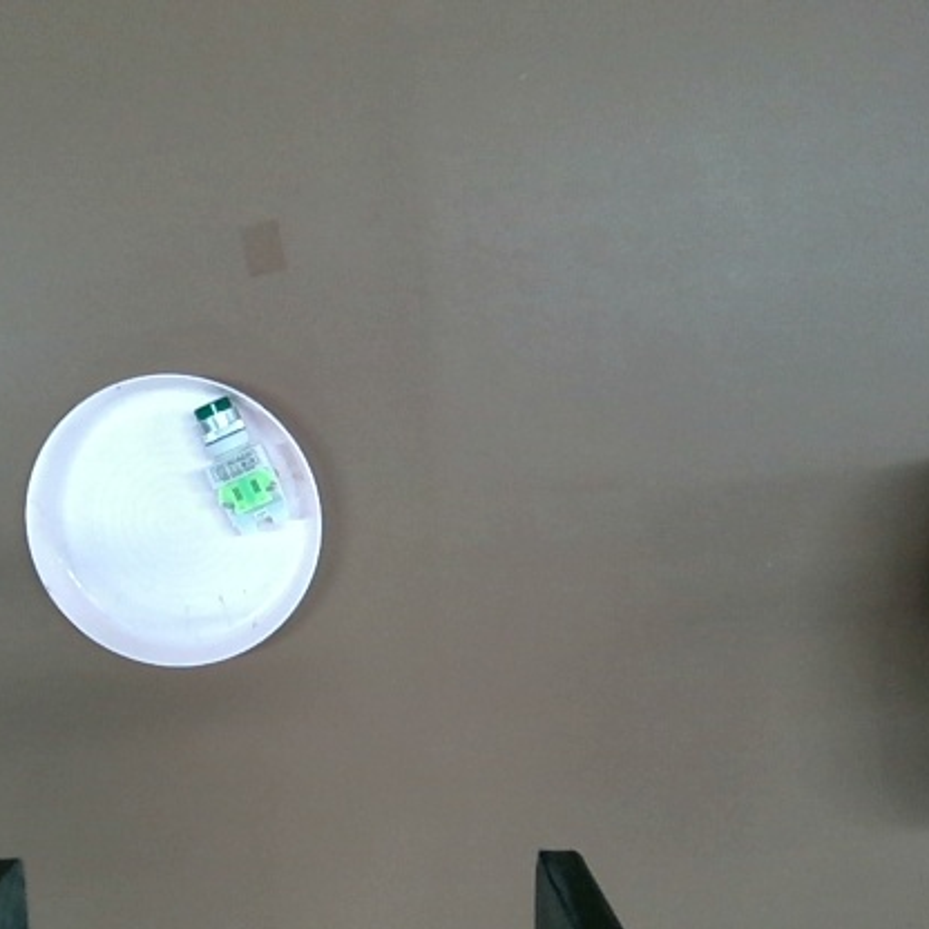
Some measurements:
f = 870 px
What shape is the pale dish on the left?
The pale dish is round.
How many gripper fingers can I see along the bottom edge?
Two fingers
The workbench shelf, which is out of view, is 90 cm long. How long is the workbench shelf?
90 cm
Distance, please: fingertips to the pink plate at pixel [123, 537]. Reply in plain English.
The pink plate at pixel [123, 537] is located 0.419 meters from the end effector's fingertips.
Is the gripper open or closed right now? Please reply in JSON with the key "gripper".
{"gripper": "open"}
